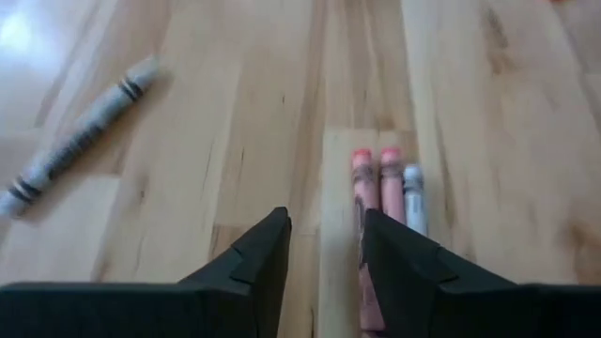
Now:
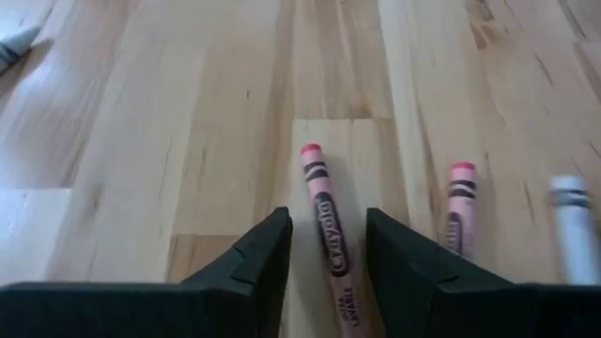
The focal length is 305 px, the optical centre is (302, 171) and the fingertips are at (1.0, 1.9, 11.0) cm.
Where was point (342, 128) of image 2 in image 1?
[368, 137]
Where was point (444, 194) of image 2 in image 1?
[458, 203]
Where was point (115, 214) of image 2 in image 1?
[161, 204]
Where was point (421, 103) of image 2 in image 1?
[439, 119]
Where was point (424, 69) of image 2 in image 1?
[444, 89]
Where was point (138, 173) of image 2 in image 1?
[182, 167]
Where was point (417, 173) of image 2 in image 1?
[435, 182]
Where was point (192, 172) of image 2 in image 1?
[231, 170]
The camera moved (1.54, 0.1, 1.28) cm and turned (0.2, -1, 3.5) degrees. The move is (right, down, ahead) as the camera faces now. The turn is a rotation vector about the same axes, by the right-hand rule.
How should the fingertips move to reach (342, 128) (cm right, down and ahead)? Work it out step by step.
Same point in image 1: (368, 137)
Lens distortion: small
With the camera's turn undone = (368, 137) rotated by (-0.2, 1, -3.5) degrees = (371, 134)
Shift in x = 371 − 342 = 29 px
Pixels from centre = 371 − 302 = 69 px
Depth = (focal length × move right − pixels from centre × move ahead) / shift = (305 × 1.54 − 69 × 1.28) / 29 = (469.7 − 88.32) / 29 = 381.38 / 29 = 13.2 cm
Right of the camera = (x − centre x) × depth / focal length = (342 − 302) × 13.2 / 305 = 1.7 cm
Down from the camera = (y − centre y) × depth / focal length = (128 − 171) × 13.2 / 305 = -1.9 cm
From the fingertips = (right, down, depth) − fingertips = (1.7, -1.9, 13.2) − (1.0, 1.9, 11.0) = (0.7, -3.8, 2.2) cm
Is that point where the fingertips would close? no
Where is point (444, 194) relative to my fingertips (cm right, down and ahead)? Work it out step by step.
Same point in image 1: (458, 203)
Lens distortion: small
With the camera's turn undone = (458, 203) rotated by (-0.2, 1, -3.5) degrees = (467, 195)
Shift in x = 467 − 444 = 23 px
Pixels from centre = 467 − 302 = 165 px
Depth = (focal length × move right − pixels from centre × move ahead) / shift = (305 × 1.54 − 165 × 1.28) / 23 = (469.7 − 211.2) / 23 = 258.5 / 23 = 11.2 cm
Right of the camera = (x − centre x) × depth / focal length = (444 − 302) × 11.2 / 305 = 5.2 cm
Down from the camera = (y − centre y) × depth / focal length = (194 − 171) × 11.2 / 305 = 0.8 cm
From the fingertips = (right, down, depth) − fingertips = (5.2, 0.8, 11.2) − (1.0, 1.9, 11.0) = (4.2, -1.1, 0.2) cm
Is that point where the fingertips would close? maybe
